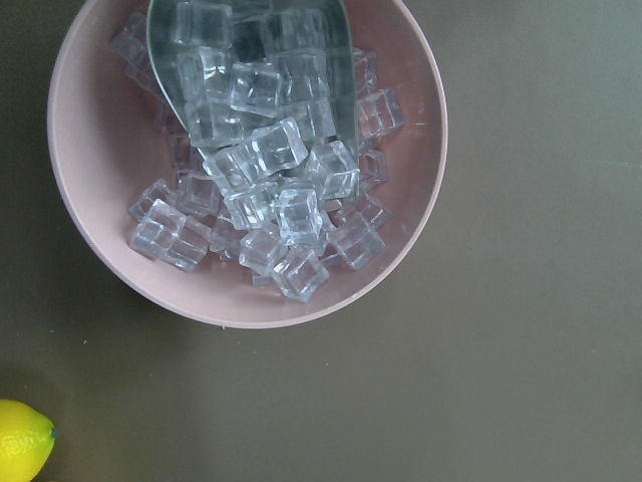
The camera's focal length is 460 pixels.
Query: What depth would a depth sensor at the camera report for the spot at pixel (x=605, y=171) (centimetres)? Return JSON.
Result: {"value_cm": 36.3}
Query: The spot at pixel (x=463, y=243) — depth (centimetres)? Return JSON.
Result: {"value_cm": 35.8}
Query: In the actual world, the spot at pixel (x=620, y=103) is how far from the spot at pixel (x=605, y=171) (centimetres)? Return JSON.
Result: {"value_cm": 5.2}
